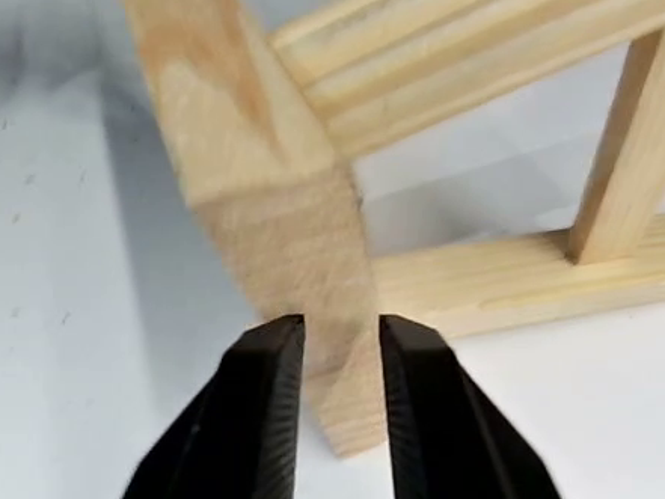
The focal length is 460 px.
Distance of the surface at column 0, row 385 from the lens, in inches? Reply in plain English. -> The camera sees the surface at column 0, row 385 at a depth of 7.6 in.
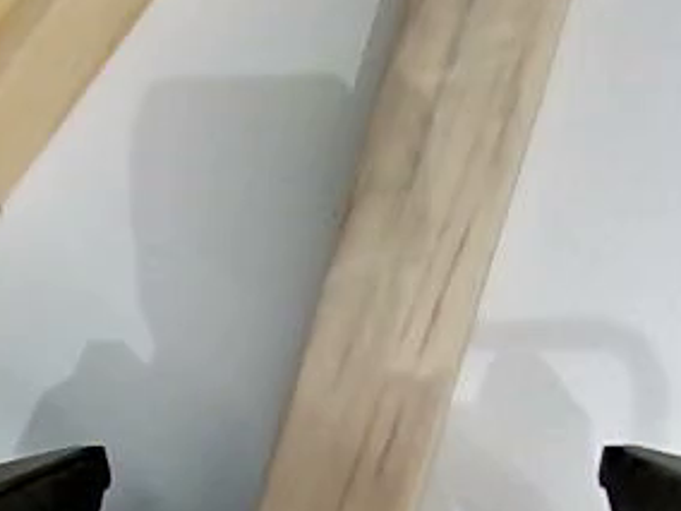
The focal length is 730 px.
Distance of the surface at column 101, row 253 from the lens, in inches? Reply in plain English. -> The camera sees the surface at column 101, row 253 at a depth of 5.4 in.
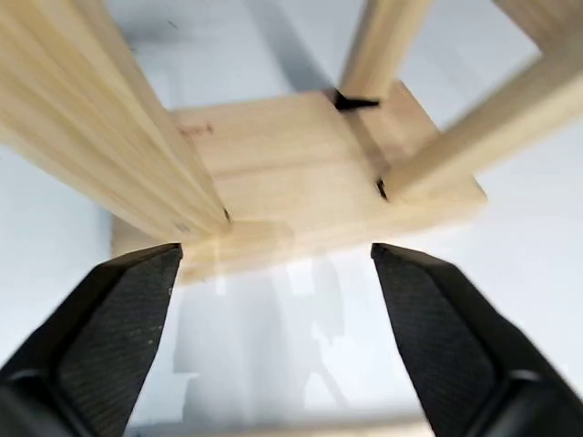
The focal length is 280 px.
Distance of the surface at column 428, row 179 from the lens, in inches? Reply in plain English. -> The camera sees the surface at column 428, row 179 at a depth of 5.8 in.
